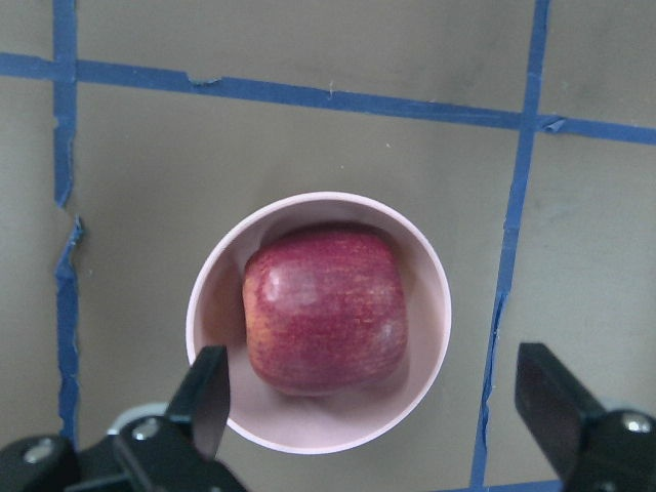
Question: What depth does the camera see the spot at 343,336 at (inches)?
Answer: 7.9 in

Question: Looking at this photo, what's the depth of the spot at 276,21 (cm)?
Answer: 23.8 cm

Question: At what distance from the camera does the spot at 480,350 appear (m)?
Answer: 0.298 m

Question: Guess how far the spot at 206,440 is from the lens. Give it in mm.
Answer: 121 mm

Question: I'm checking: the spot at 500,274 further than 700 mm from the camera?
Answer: no

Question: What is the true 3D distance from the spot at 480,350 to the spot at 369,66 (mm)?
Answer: 181 mm

